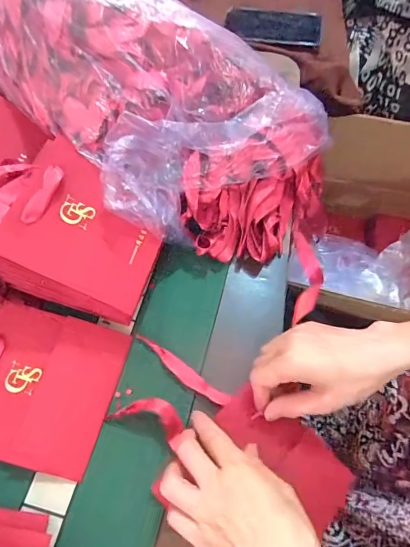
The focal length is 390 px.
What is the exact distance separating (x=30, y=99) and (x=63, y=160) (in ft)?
0.311

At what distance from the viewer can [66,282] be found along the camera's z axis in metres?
0.380

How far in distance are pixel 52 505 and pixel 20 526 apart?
0.092 ft

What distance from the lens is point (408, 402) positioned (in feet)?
1.466

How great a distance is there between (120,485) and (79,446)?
0.172 feet

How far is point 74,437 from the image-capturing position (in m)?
0.372

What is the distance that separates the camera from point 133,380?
0.397 metres

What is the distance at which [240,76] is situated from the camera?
1.311ft

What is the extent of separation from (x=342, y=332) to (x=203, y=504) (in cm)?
18.3

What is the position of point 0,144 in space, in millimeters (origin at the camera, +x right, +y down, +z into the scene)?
(-232, -148, 439)

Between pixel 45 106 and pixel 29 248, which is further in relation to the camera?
pixel 45 106

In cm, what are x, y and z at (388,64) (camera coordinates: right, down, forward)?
(35.9, -41.1, 74.3)

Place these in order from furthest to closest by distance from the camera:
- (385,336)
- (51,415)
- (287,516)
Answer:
(51,415) → (385,336) → (287,516)

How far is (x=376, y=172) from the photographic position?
0.776 m

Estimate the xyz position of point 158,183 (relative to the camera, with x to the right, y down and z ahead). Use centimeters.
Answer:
(-4.8, -9.4, 40.0)

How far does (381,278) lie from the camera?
2.035ft

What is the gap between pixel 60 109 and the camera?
1.304ft

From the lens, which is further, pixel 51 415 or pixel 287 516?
pixel 51 415

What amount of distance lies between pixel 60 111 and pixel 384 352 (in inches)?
15.37

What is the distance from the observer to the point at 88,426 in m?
0.378

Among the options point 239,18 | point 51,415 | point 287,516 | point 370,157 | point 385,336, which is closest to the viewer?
point 287,516

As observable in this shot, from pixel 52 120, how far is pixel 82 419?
0.308 metres
